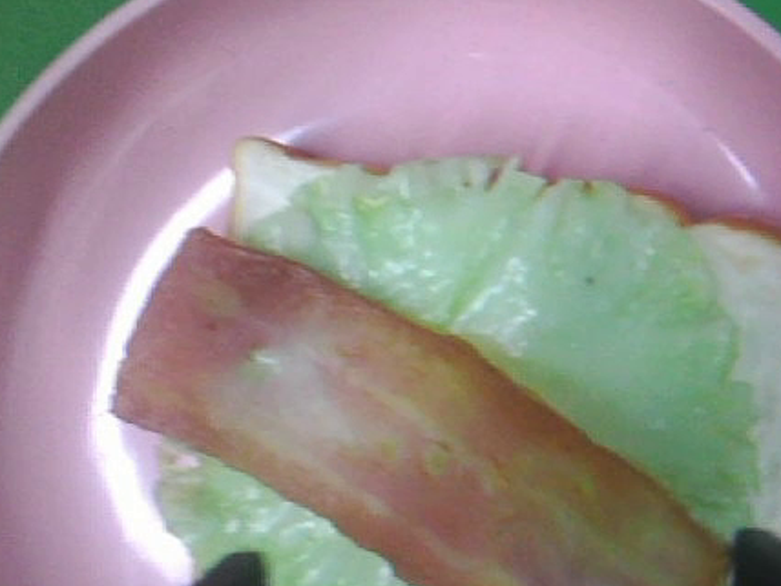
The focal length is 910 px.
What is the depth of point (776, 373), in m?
0.179
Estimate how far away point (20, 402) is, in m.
0.199
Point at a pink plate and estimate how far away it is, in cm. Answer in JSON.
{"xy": [619, 72], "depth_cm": 18.6}
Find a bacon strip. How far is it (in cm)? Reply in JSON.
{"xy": [367, 415], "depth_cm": 17.8}
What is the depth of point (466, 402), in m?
0.171
